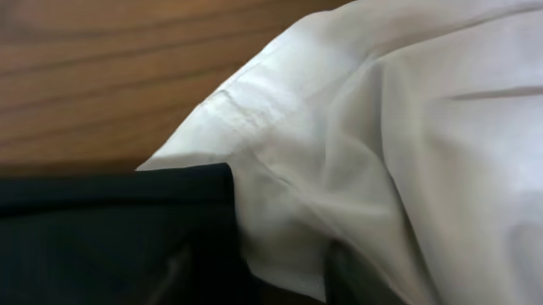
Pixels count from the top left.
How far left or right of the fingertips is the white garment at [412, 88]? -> 2.0 in to the right
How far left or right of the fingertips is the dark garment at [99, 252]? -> 2.3 in to the left
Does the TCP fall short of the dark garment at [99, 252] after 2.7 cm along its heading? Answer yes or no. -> no
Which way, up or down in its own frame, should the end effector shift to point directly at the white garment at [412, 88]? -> up
